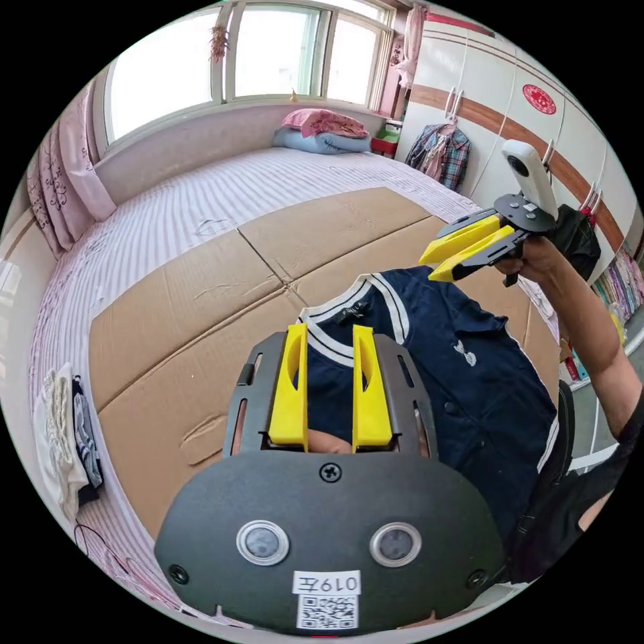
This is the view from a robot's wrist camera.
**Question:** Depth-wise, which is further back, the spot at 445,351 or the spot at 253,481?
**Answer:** the spot at 445,351

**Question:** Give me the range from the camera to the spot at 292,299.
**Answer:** 0.366 m

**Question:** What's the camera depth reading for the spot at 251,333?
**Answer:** 0.323 m

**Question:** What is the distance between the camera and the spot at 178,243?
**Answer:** 0.452 m

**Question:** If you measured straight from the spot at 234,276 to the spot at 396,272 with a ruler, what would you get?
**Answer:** 0.370 m

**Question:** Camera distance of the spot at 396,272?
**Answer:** 0.415 m

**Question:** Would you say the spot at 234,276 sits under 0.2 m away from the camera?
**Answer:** no

